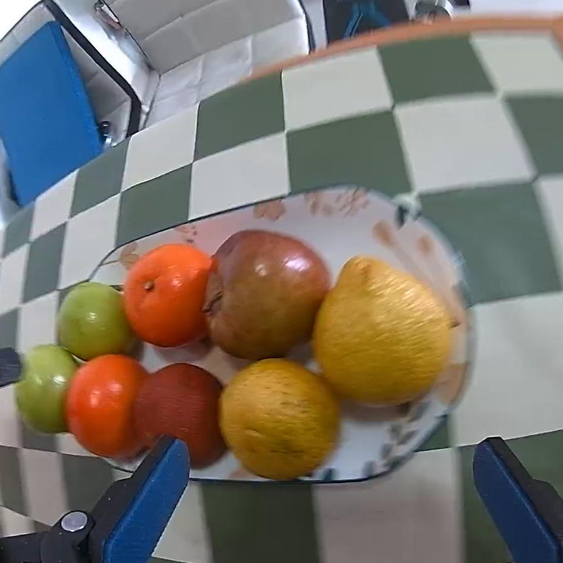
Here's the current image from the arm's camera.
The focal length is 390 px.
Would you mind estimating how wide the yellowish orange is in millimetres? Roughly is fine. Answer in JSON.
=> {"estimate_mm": 53}
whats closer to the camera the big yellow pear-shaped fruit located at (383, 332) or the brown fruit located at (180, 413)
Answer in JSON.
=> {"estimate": "big yellow pear-shaped fruit"}
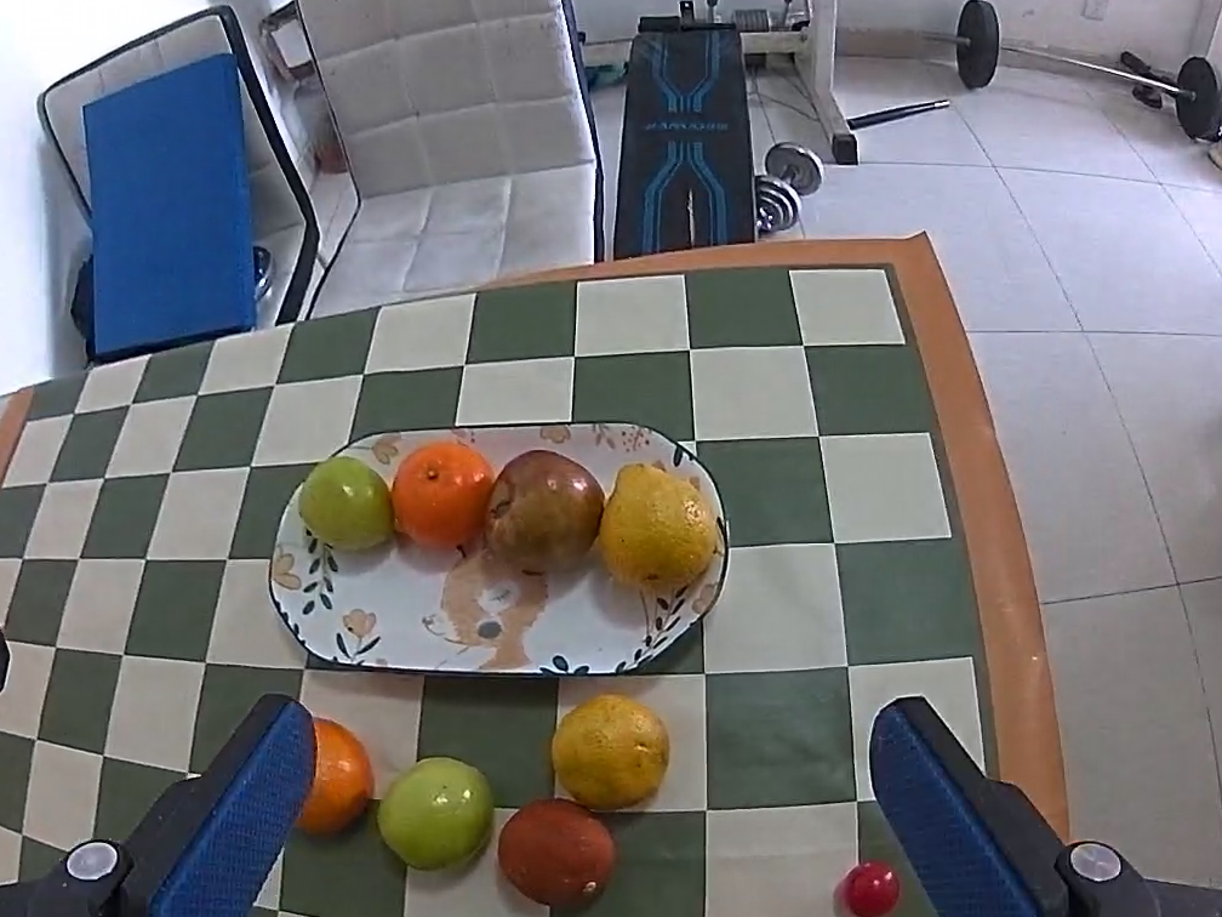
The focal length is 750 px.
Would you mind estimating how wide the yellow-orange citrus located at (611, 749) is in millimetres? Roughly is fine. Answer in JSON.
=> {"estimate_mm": 59}
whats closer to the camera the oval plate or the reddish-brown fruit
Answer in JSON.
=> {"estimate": "reddish-brown fruit"}
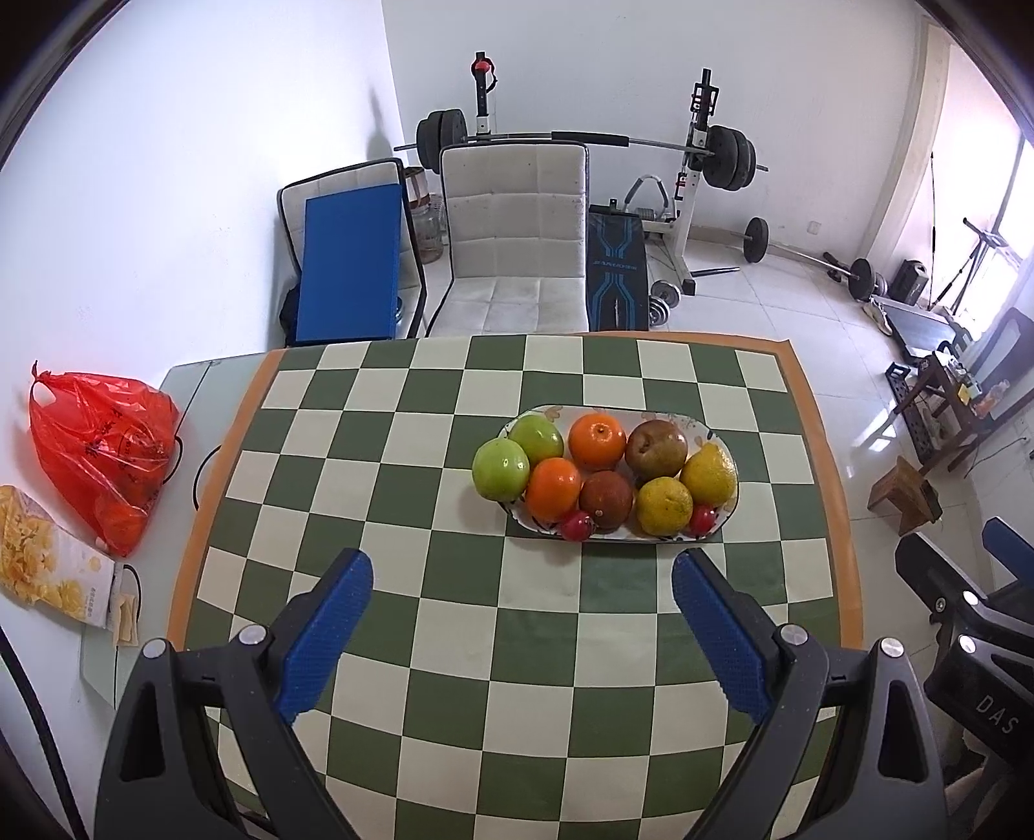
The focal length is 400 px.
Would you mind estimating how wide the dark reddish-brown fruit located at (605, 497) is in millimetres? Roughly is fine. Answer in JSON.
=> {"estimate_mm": 50}
